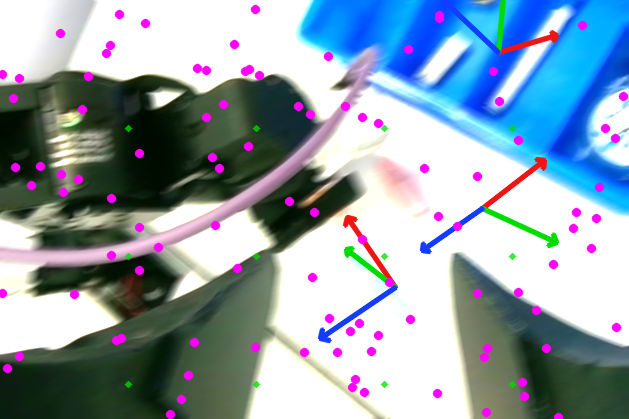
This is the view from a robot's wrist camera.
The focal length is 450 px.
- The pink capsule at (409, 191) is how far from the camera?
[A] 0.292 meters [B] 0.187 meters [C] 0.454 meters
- C
